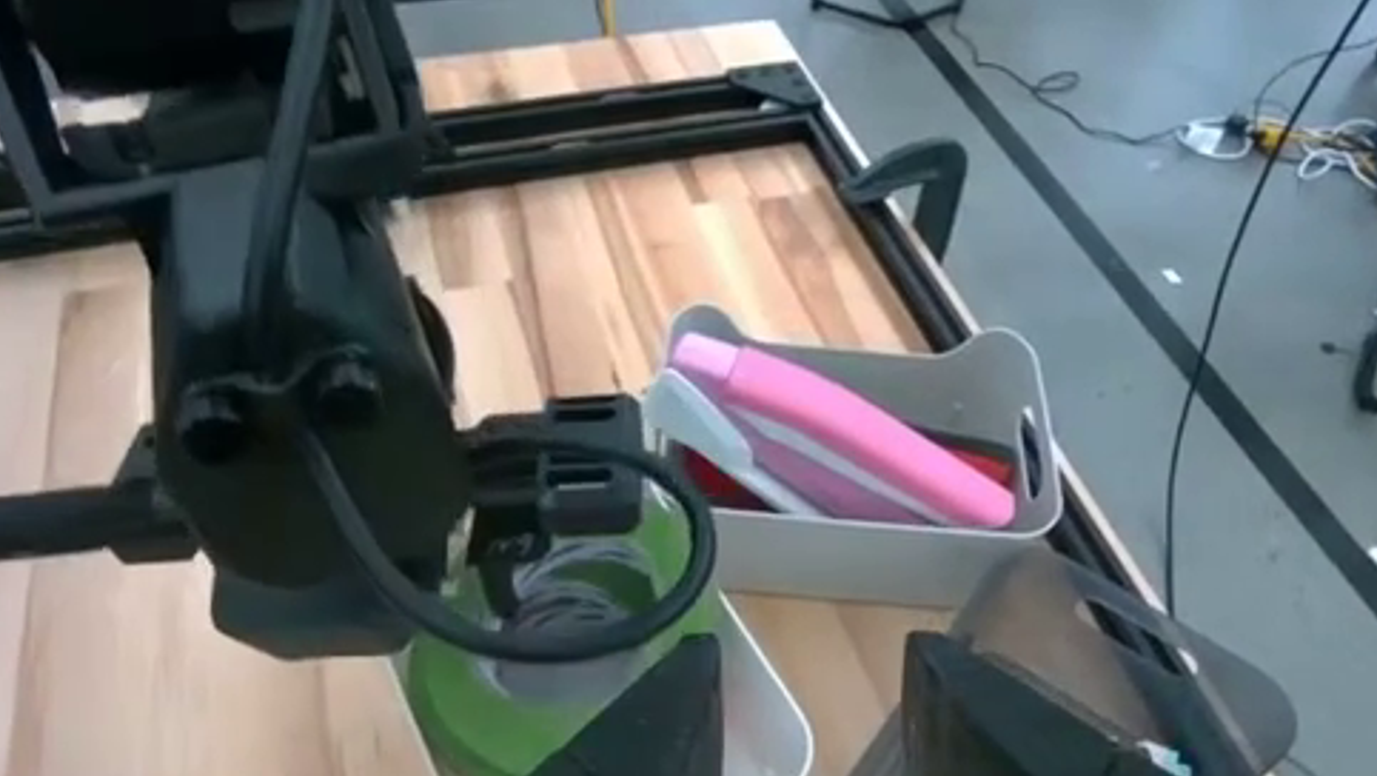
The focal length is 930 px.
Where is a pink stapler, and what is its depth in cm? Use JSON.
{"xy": [859, 463], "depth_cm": 42.8}
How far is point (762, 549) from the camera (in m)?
0.446
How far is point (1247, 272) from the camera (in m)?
2.004
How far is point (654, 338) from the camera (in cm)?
59.1
